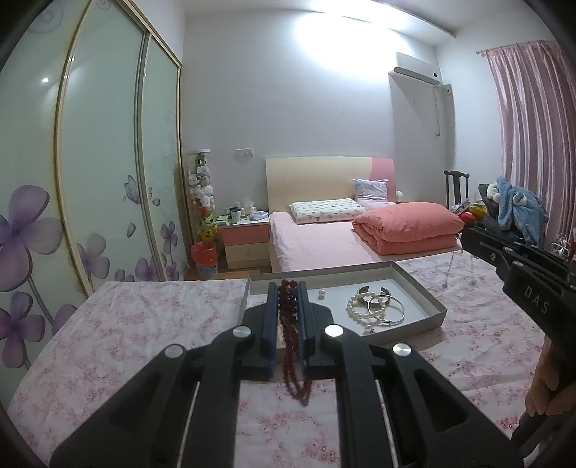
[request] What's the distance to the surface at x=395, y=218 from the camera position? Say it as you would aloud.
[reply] One hundred twenty-three centimetres
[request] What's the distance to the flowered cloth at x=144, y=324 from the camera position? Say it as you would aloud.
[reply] Thirty-two centimetres
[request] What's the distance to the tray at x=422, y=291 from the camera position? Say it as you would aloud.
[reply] Thirty-five centimetres
